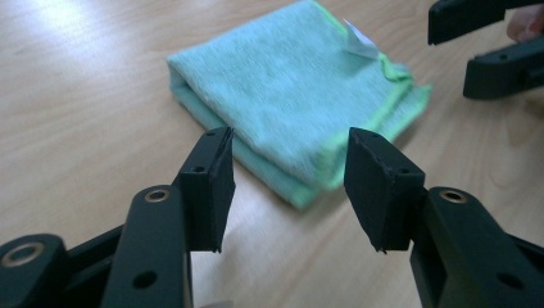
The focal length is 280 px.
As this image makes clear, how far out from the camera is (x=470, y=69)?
127mm

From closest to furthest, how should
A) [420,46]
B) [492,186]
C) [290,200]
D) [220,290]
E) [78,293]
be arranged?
[78,293] → [220,290] → [290,200] → [492,186] → [420,46]

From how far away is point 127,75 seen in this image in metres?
0.189

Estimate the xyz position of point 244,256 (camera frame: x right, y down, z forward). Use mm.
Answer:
(-13, 48, 131)

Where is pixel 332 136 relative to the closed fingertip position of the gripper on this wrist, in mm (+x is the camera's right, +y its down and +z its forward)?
(25, -4, 28)

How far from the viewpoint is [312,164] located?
131 mm

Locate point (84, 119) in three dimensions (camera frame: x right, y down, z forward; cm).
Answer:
(-11.2, -2.0, 16.5)

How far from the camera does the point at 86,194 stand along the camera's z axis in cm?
13.9

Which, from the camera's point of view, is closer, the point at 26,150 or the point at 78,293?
the point at 78,293

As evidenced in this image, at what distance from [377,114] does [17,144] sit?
203 millimetres

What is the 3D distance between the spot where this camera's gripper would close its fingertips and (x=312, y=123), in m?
0.048

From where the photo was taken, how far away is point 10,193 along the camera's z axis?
0.136 meters

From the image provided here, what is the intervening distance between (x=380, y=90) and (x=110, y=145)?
0.539 feet

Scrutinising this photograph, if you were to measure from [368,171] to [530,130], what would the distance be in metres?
0.192

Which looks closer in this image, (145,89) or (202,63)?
(202,63)

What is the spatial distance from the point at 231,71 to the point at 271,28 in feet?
0.149

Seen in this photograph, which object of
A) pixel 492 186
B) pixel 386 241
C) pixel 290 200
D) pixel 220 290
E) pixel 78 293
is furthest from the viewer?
pixel 492 186

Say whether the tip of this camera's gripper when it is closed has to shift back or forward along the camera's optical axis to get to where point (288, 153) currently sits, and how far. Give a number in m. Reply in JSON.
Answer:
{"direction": "forward", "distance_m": 0.028}

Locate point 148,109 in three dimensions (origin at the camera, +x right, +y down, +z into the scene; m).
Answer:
(-0.078, -0.028, 0.174)

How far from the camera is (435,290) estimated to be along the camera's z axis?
65 mm

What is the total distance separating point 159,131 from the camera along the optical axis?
16.6 cm

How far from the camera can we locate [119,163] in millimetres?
151

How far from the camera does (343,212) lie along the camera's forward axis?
0.149 m

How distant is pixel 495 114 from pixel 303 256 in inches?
7.23

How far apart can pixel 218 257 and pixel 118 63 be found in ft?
0.504

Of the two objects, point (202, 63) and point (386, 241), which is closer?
point (386, 241)

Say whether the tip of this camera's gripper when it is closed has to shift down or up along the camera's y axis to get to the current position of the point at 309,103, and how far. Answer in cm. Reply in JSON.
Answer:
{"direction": "up", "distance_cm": 2.5}
